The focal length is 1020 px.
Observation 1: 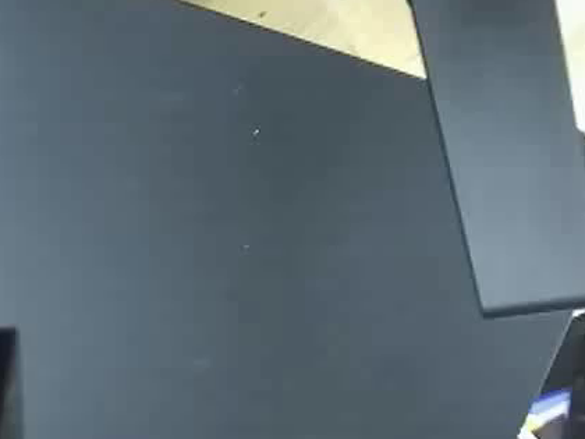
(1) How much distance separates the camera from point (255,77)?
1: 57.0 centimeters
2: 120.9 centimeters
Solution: 1
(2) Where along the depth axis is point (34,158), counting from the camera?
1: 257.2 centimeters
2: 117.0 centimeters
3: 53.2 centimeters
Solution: 3
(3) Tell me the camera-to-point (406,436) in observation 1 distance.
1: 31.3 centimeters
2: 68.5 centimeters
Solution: 2
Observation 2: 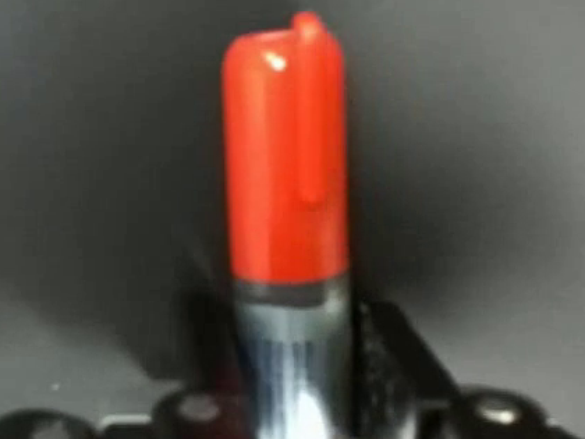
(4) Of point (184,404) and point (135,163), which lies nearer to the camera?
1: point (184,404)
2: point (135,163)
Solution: 1
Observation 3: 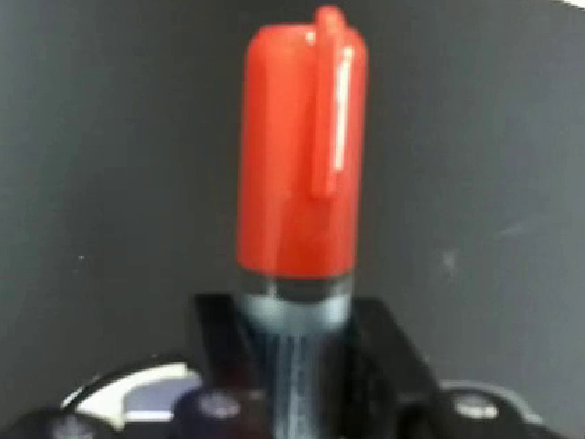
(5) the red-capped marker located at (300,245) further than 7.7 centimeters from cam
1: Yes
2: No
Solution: 1
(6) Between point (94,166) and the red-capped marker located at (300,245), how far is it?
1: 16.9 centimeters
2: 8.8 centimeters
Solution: 1
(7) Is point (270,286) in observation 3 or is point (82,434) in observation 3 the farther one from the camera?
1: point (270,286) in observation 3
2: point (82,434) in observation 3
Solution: 1
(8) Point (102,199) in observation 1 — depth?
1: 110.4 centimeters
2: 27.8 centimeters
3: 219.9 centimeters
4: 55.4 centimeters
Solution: 4
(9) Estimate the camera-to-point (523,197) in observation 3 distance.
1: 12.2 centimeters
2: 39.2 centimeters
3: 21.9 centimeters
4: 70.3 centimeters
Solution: 2
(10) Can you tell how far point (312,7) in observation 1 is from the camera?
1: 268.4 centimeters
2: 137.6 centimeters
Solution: 2
